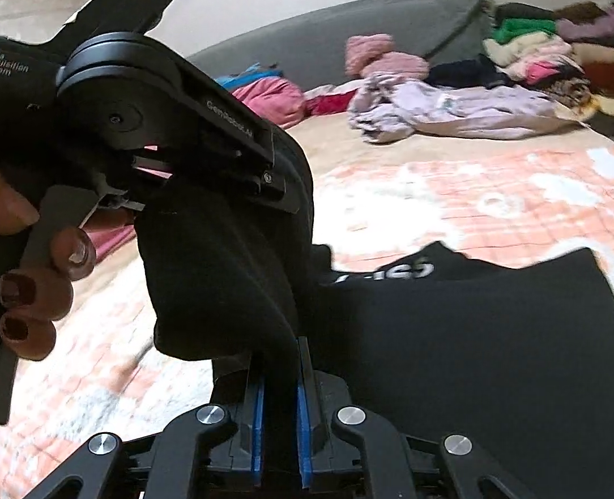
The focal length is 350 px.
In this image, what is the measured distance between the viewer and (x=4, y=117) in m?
0.06

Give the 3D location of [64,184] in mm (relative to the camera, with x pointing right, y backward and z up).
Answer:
(-76, -89, 21)

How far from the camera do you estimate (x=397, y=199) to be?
0.49 meters

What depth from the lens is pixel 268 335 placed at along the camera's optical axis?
0.10 m

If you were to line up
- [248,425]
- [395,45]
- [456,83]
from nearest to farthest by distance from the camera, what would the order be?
[248,425] → [456,83] → [395,45]

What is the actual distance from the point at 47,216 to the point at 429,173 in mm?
575

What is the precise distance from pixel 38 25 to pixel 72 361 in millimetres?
2866

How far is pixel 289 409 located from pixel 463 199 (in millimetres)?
430

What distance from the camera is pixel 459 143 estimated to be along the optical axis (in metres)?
0.70

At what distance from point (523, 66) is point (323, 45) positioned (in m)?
1.11

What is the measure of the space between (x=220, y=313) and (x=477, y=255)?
311 millimetres

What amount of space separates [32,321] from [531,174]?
1.989 feet

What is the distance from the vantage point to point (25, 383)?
312mm

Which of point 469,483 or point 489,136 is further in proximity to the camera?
point 489,136

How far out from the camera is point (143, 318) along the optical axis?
0.38 meters

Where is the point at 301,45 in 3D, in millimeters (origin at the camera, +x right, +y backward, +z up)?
(-11, -1803, 1204)

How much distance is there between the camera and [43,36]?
1703 mm

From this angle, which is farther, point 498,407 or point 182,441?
point 498,407

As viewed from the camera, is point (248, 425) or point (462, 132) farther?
point (462, 132)

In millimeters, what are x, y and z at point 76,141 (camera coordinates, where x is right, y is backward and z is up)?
(-63, -77, 31)

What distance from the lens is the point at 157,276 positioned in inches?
3.70

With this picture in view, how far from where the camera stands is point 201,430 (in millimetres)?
66

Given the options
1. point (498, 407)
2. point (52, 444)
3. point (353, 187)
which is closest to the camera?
point (498, 407)
